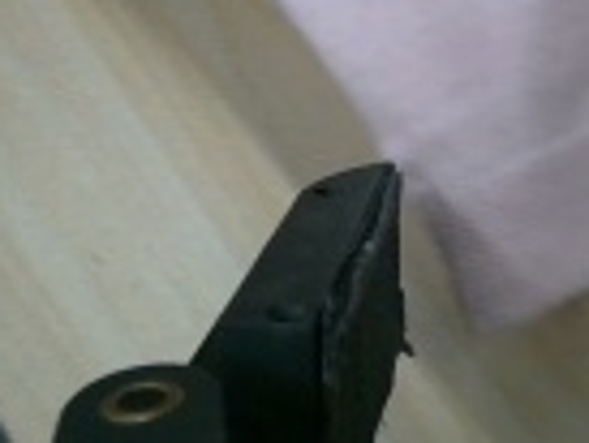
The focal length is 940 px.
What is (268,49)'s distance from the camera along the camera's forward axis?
0.15 m

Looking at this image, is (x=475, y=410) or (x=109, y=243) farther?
(x=109, y=243)

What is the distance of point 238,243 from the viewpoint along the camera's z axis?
0.15m

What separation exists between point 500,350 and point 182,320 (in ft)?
0.16

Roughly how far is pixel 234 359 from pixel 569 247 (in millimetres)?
64

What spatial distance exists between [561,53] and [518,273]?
30 millimetres

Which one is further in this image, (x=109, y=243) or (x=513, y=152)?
(x=109, y=243)

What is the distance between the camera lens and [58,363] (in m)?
0.15

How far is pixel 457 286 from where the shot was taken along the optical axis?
0.408 ft

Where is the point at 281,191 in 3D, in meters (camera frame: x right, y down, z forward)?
(-0.001, -0.005, 0.146)

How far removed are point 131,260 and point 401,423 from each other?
5.0 cm

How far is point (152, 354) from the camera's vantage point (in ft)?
0.48

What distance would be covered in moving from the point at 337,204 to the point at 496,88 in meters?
0.04

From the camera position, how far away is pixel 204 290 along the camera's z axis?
146 mm

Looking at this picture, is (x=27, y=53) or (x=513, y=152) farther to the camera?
(x=27, y=53)

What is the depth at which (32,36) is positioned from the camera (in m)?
0.17

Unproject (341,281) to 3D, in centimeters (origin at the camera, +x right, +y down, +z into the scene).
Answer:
(0.4, 0.5, 7.8)

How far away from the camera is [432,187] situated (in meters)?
0.11

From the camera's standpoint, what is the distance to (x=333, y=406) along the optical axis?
7.2 cm

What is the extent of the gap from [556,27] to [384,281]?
0.169ft

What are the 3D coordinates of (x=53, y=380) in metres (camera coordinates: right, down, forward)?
(-0.034, 0.023, 0.151)
